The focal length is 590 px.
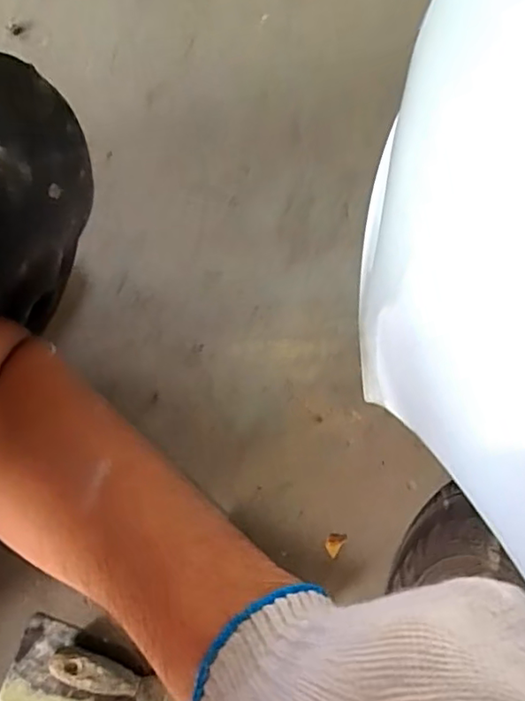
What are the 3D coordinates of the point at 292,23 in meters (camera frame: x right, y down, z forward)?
(0.040, -0.440, 0.810)

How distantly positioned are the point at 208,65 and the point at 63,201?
0.584 metres

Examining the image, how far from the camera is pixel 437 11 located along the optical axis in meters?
0.304

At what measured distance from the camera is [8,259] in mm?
283

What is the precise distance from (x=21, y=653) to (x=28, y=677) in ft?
0.080

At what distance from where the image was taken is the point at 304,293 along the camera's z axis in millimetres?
703

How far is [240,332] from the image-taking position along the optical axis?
2.261ft

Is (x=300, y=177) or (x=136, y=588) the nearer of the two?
(x=136, y=588)

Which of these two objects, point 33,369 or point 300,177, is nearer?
point 33,369

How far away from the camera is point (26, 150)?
265mm

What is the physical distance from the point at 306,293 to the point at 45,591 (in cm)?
43.4

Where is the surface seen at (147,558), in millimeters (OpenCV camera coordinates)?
(-41, 74, 204)

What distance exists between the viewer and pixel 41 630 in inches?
23.43

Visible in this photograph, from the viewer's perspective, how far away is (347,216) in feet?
2.418

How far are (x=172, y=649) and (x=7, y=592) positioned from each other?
50.5 centimetres

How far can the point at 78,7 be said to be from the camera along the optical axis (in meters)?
0.752

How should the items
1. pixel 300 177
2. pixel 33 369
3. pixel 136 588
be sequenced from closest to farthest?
1. pixel 136 588
2. pixel 33 369
3. pixel 300 177

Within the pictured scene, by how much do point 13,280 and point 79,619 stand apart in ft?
1.457

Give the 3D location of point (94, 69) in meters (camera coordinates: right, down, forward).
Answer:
(-0.205, -0.338, 0.722)

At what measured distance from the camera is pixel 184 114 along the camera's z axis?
760 mm

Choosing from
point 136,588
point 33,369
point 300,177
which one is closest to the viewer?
point 136,588

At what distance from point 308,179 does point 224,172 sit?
0.344ft
